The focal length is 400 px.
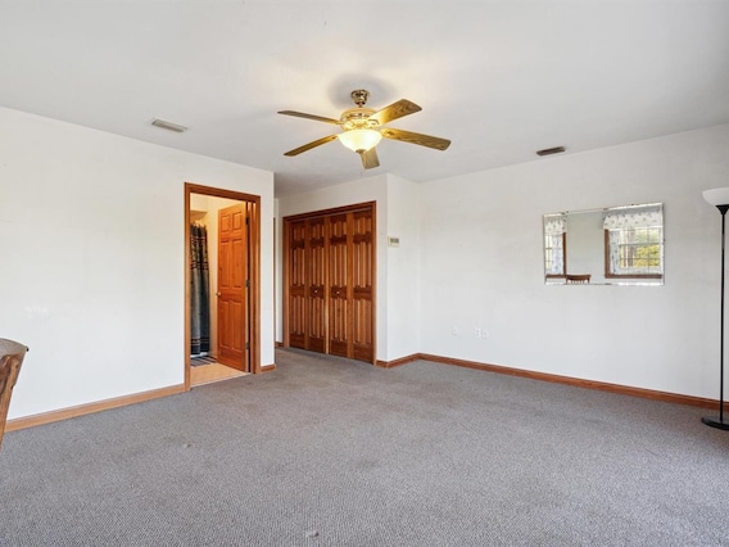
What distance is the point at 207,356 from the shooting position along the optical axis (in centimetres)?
564

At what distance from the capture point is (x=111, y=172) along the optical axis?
3.50 meters

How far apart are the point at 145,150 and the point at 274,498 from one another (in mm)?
3267

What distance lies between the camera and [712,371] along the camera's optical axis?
3513 millimetres

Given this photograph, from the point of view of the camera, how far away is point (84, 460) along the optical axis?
2498mm

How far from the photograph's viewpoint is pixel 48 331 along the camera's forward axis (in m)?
3.16

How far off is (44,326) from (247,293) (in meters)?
1.98

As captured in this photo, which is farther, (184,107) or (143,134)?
(143,134)

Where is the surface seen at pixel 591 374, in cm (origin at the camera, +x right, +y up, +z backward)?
(234, -104, -414)

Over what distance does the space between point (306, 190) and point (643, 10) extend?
14.9ft

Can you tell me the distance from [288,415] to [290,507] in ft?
4.33

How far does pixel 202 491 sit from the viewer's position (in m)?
2.15

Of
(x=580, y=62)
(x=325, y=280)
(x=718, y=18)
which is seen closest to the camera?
(x=718, y=18)

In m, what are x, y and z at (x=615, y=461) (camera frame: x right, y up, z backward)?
(1.57, -1.18, -2.51)

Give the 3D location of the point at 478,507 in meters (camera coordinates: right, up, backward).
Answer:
(0.57, -1.19, -2.02)

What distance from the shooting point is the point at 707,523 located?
74.8 inches

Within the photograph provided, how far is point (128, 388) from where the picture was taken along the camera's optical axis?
361cm

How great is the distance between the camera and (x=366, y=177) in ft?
16.9

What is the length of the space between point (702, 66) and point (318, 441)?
11.3 feet

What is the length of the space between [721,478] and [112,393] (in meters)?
4.47

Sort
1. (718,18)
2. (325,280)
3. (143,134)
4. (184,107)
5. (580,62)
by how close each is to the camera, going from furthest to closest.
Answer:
1. (325,280)
2. (143,134)
3. (184,107)
4. (580,62)
5. (718,18)

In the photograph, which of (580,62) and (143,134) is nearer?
(580,62)
